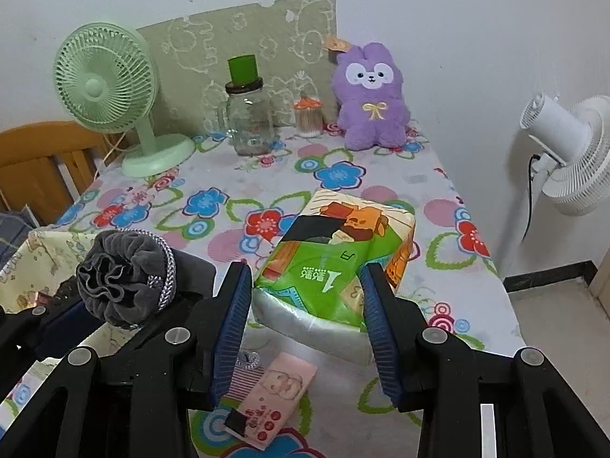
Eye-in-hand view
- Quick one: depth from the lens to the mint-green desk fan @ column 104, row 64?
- The mint-green desk fan @ column 104, row 64 appears at a camera distance of 18.2 inches.
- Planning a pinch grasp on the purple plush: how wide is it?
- In reality, the purple plush is 4.7 inches wide.
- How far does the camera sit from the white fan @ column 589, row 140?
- Along the camera's viewing axis, the white fan @ column 589, row 140 is 20.0 inches out.
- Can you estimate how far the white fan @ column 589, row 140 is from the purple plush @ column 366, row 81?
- The estimated distance from the white fan @ column 589, row 140 to the purple plush @ column 366, row 81 is 19.8 inches.
